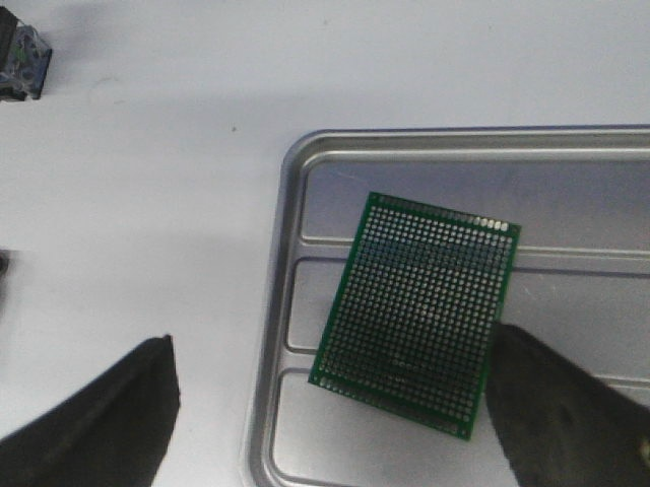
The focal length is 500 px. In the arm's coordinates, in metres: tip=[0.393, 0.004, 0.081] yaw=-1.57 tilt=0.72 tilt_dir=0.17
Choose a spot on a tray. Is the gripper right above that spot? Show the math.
Tray: pixel (266, 335)
Going straight down, the gripper lands at: (364, 386)
Gap right in the image ~ -0.038 m
Gap up in the image ~ 0.021 m
Image right, in the arm's axes = (cos(yaw), sin(yaw)) = (cos(-1.57), sin(-1.57)) = (0.001, -1.000)
Image up, in the arm's axes = (-sin(yaw), cos(yaw)) = (1.000, 0.001)
Move = gap right * image right + gap up * image up = -0.038 * (0.001, -1.000) + 0.021 * (1.000, 0.001) = (0.021, 0.038) m
Target = tip + move = (0.393, 0.004) + (0.021, 0.038) = (0.414, 0.042) m
Length of the move = sqrt(0.021**2 + 0.038**2) = 0.043 m
Lined up (within 0.02 m)? 0.043 >= 0.02, so no
